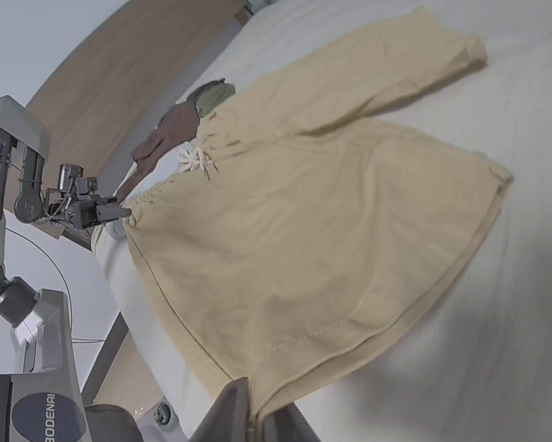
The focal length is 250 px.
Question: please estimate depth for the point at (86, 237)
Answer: 849 millimetres

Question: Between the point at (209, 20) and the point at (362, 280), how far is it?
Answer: 1450 millimetres

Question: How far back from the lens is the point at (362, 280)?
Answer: 153 millimetres

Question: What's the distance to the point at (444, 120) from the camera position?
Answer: 203 millimetres

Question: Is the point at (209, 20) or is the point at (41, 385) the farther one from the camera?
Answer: the point at (209, 20)

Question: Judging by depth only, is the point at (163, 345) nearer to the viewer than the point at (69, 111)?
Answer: yes

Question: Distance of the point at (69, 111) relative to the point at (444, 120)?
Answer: 1141 millimetres

